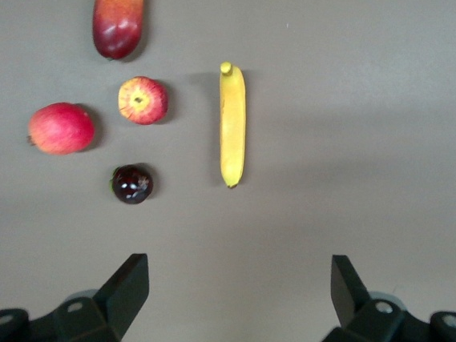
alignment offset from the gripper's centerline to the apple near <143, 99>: left: 0.151 metres; up: 0.113 metres
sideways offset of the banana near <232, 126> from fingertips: left: 0.029 metres
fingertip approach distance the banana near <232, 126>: 0.309 metres
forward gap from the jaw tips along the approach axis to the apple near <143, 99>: 0.276 metres
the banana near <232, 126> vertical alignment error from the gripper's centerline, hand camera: up: 0.076 metres
